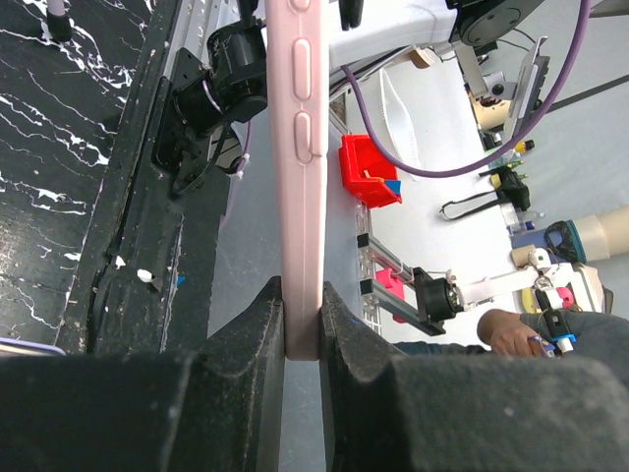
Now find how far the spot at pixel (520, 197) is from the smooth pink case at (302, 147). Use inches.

Around 96.9 inches.

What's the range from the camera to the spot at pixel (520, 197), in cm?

Around 220.5 centimetres.

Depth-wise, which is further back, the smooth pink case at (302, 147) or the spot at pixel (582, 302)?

The spot at pixel (582, 302).

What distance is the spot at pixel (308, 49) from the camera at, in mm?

Around 75 millimetres.

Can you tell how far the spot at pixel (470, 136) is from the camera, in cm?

Around 246.8 centimetres.

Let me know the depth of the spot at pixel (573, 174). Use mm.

Around 2298 millimetres.

